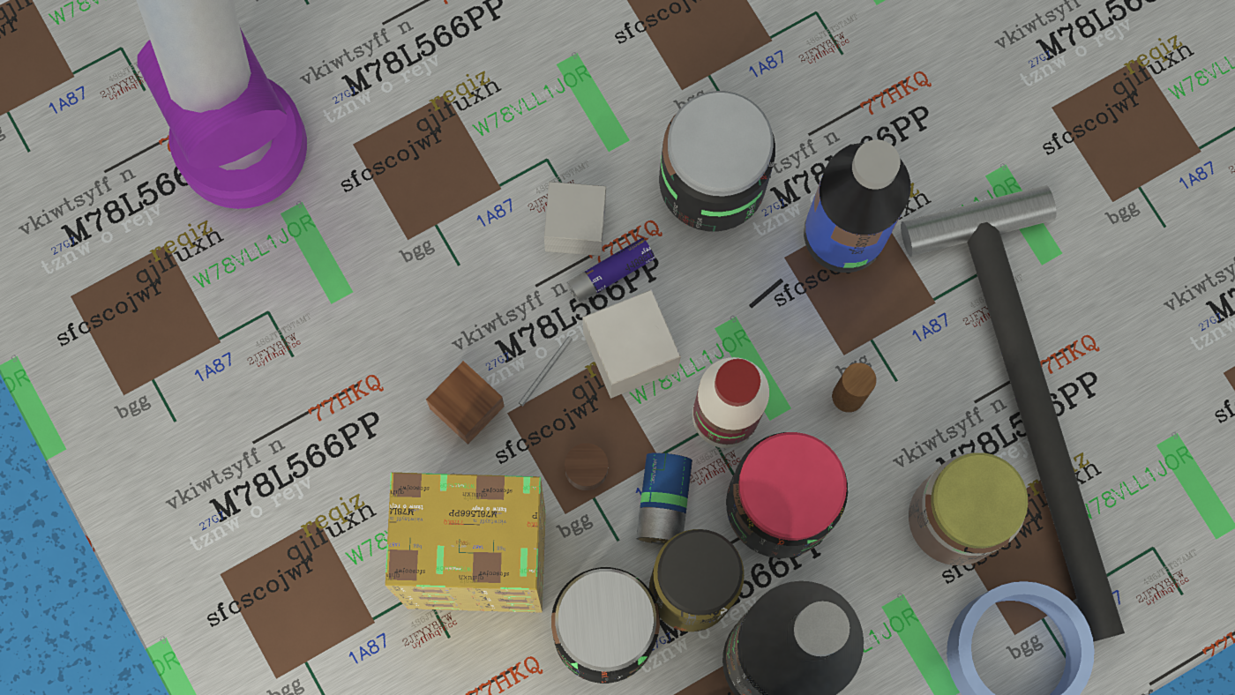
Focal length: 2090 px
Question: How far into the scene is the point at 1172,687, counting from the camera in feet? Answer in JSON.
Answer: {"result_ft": 7.9}

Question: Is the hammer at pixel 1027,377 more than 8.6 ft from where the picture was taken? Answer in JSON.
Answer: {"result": false}

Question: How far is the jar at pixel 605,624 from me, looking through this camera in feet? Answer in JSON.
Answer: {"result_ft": 4.5}

